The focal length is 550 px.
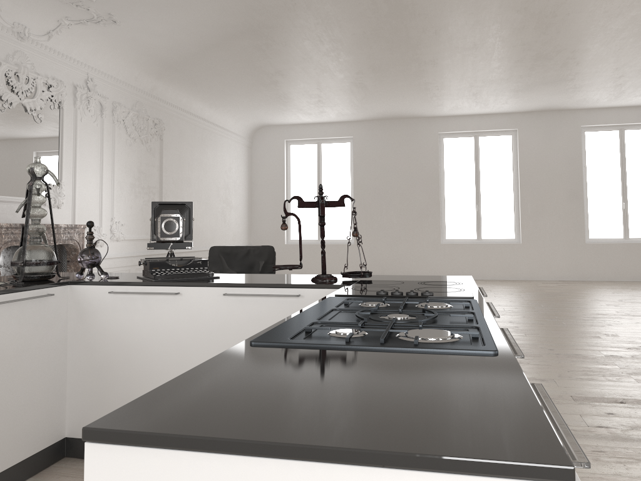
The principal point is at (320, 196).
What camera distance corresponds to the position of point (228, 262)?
264 inches

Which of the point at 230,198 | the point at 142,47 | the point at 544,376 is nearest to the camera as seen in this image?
the point at 544,376

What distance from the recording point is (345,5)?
6614mm

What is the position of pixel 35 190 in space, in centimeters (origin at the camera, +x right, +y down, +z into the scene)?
(-150, -3, 291)

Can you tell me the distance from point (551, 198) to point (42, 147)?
1032cm

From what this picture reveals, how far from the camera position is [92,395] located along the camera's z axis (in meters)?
2.78

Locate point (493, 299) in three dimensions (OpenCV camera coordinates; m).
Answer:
(2.82, 1.68, 9.01)

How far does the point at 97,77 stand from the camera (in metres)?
7.90

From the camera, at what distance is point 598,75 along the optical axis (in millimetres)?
9699

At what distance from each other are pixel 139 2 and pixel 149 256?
4.30 m

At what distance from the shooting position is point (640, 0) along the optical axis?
654 cm

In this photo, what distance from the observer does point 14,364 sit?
2.48 metres

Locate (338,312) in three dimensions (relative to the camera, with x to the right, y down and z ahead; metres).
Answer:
(0.06, 0.35, 1.65)

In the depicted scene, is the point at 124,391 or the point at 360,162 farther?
the point at 360,162

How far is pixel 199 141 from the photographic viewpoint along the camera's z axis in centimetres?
1120

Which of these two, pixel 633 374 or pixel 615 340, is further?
pixel 615 340

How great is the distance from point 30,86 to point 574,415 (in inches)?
257

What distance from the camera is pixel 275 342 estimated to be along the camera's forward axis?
119 centimetres

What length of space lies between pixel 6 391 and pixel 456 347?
2185 millimetres

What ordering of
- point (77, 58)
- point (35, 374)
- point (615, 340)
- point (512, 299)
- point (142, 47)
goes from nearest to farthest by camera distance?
point (35, 374) < point (615, 340) < point (77, 58) < point (142, 47) < point (512, 299)

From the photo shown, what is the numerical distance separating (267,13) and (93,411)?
5260 millimetres

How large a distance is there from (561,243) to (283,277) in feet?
36.0

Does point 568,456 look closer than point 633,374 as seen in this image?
Yes
